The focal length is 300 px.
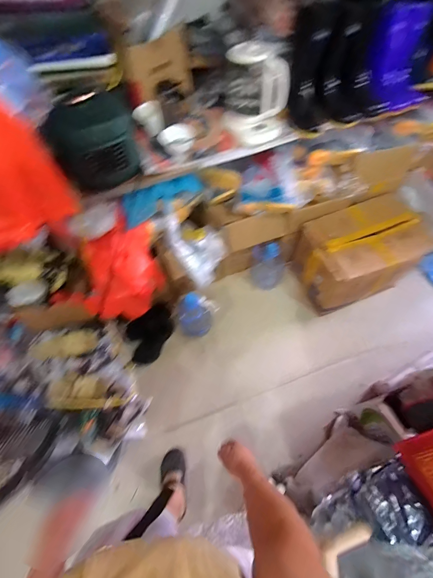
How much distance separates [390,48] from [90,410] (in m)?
1.717

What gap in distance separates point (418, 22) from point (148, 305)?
139.2 centimetres

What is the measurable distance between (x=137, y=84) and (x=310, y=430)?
4.893 ft

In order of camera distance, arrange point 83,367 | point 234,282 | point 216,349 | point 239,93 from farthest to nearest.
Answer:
1. point 234,282
2. point 216,349
3. point 83,367
4. point 239,93

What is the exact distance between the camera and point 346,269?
1.234m

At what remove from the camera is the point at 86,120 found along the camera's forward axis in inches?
32.20

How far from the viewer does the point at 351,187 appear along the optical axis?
125.5 centimetres

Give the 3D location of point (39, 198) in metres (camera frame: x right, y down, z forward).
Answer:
(-0.395, -0.200, 0.669)

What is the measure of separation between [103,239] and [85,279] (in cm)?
17.2

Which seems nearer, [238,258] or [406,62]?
[406,62]

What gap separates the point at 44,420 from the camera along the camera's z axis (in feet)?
3.663

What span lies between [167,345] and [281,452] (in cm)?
70.2

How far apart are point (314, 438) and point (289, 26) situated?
1570 millimetres

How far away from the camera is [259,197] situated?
4.097ft

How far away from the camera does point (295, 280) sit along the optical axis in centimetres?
160.2

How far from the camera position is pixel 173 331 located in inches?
60.40

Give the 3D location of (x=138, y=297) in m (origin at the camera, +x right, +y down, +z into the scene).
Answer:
(-0.309, 0.035, 1.191)

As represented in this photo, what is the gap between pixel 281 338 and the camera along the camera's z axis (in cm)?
144.5

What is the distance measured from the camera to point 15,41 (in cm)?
81.9

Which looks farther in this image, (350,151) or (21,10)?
(350,151)

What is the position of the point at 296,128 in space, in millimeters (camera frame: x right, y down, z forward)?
(296, -596, 1114)

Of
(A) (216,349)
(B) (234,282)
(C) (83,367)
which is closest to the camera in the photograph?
(C) (83,367)

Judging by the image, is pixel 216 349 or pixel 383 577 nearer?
pixel 383 577
